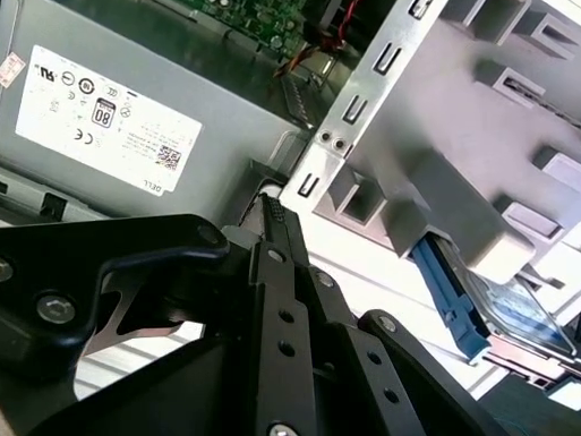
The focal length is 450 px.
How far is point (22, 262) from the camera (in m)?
0.082
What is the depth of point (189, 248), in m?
0.109
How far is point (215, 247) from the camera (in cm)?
11.7
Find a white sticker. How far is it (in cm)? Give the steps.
Pixel: (77, 112)
Edges: (25, 88), (185, 163)
Apparent span = sqrt((185 - 25)^2 + (163 - 88)^2) = 177 px
True span ≈ 7.7 cm
Distance from the camera = focal length * true span / apparent span = 450 * 7.7 / 177 = 19.6 cm
